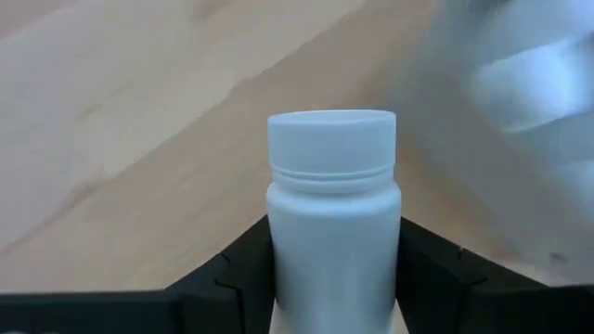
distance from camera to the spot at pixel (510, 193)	8 in.
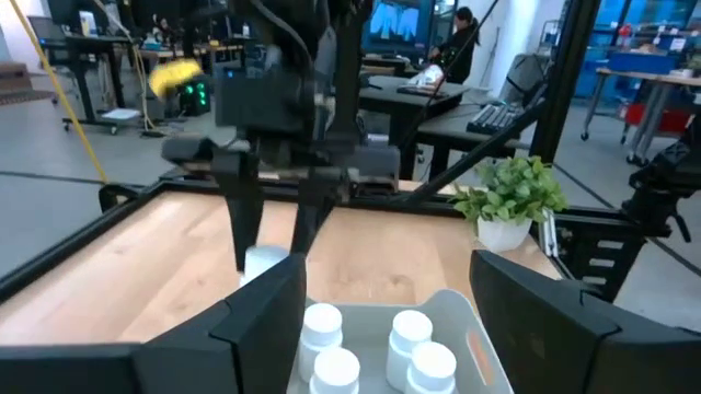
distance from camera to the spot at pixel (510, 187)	21 in.
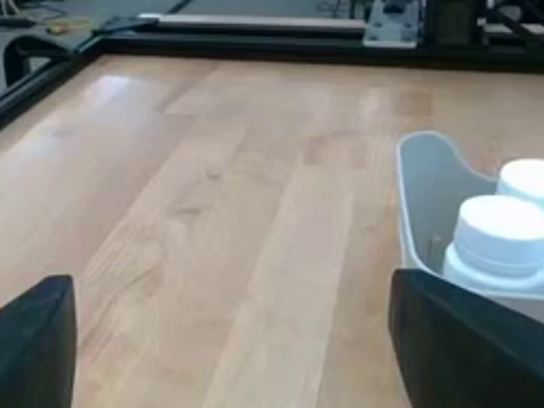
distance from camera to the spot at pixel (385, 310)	15 in.
